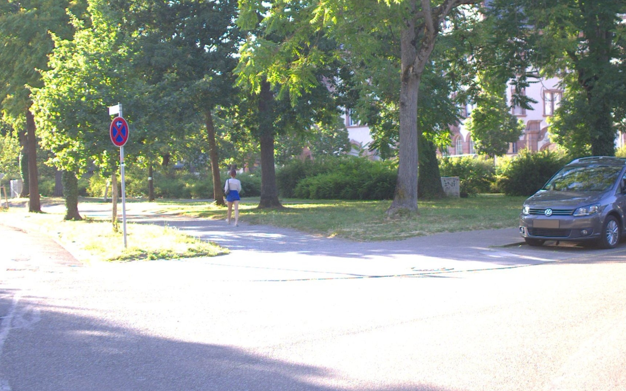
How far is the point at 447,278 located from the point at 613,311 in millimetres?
4734

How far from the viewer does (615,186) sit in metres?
23.3

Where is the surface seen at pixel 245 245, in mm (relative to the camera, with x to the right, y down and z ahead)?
(-1426, 1036, 26424)

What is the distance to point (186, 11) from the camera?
43.5m

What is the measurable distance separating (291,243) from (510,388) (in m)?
18.0

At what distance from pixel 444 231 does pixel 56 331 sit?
15.3 meters

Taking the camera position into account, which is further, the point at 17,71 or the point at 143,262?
the point at 17,71

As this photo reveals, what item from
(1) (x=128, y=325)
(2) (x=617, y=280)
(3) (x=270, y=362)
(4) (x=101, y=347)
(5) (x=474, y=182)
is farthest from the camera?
(5) (x=474, y=182)

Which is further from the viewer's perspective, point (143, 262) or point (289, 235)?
point (289, 235)

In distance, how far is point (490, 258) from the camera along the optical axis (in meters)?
21.2

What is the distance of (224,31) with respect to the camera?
1660 inches

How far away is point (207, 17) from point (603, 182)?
2057cm

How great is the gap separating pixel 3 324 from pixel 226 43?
31563mm

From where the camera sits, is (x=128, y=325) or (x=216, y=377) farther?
(x=128, y=325)

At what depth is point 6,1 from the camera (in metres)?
44.0

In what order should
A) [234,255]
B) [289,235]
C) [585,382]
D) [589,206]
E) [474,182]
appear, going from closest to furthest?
1. [585,382]
2. [589,206]
3. [234,255]
4. [289,235]
5. [474,182]

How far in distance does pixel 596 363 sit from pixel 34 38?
34.8m

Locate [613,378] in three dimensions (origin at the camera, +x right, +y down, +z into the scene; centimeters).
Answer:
(216, 131, 901)

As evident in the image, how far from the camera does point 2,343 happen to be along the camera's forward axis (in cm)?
1123

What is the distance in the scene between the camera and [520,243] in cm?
2354

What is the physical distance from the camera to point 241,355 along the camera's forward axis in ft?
33.4

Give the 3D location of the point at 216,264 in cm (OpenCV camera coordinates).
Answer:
(-173, 122, 2241)

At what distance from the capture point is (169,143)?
31273 mm
